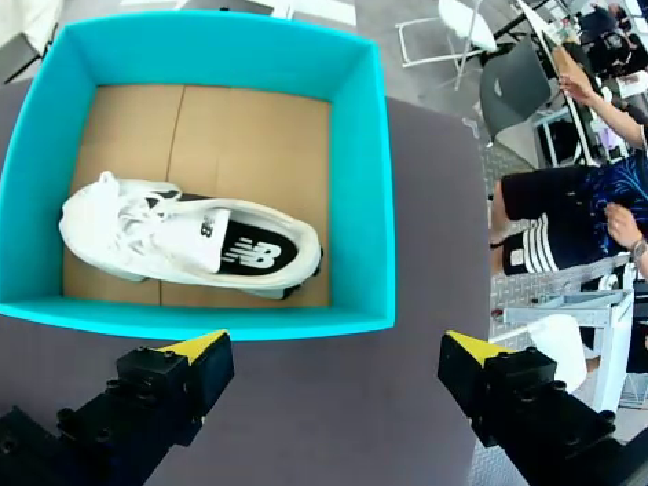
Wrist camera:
> Between point (489, 163) and point (357, 355), what's closest to the camera?
point (357, 355)
> Find the depth of the white sneaker at (186, 237). Answer in millimeters. No need to be exact. Digits only.
225
> How far off is point (307, 7) from whoever took this picture in millimeters? No need to be exact. Digits only.
1317
> Which one is more in the foreground, point (445, 99) or point (92, 260)?
point (92, 260)
